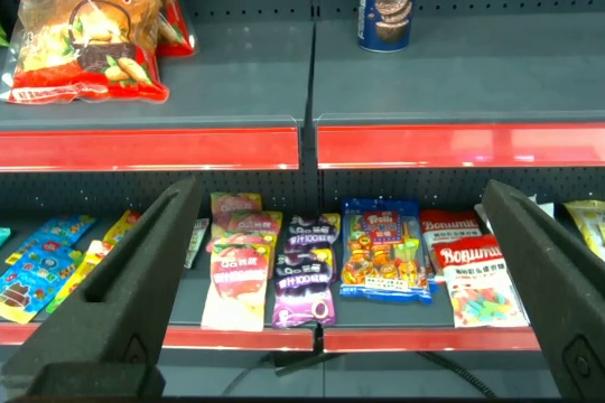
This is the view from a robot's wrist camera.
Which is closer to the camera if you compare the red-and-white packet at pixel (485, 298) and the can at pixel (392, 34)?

The can is closer.

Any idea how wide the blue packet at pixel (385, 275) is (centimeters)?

About 14.7 cm, judging by the image.

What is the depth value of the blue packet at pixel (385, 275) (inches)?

Somewhere near 25.9 in.

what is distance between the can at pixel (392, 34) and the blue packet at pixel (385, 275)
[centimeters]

Roughly 39.6 cm in a straight line.

